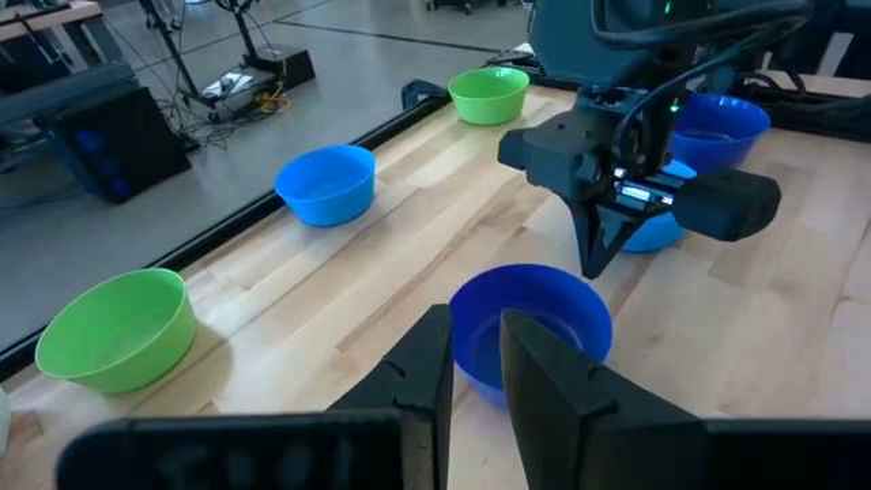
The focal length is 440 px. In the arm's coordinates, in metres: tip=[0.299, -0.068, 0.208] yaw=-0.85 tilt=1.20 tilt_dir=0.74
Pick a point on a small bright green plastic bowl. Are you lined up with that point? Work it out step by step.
Small bright green plastic bowl: pixel (119, 335)
Where the gripper would land, going straight down: below the image
Gap right in the image ≈ -0.322 m
Gap up in the image ≈ 0.185 m
Image right, in the arm's axes = (cos(yaw), sin(yaw)) = (cos(-0.85), sin(-0.85)) = (0.660, -0.751)
Image up, in the arm's axes = (-sin(yaw), cos(yaw)) = (0.751, 0.660)
Move = gap right * image right + gap up * image up = -0.322 * (0.660, -0.751) + 0.185 * (0.751, 0.660) = (-0.074, 0.364) m
Target = tip + move = (0.299, -0.068) + (-0.074, 0.364) = (0.225, 0.296) m
Length of the move = sqrt((-0.074)^2 + 0.364^2) = 0.371 m
Lined up (within 0.02 m)? 0.371 >= 0.02, so no
